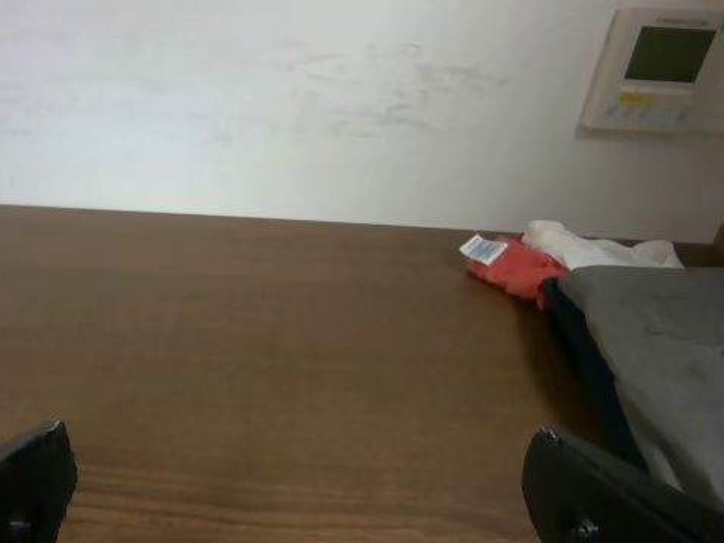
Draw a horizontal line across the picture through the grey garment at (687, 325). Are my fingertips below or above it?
In the picture, the fingertips are below the grey garment at (687, 325).
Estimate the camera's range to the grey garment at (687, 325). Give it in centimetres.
Around 36.6 cm.
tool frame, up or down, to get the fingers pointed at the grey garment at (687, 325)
Move down.
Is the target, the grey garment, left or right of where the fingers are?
Right, I think.
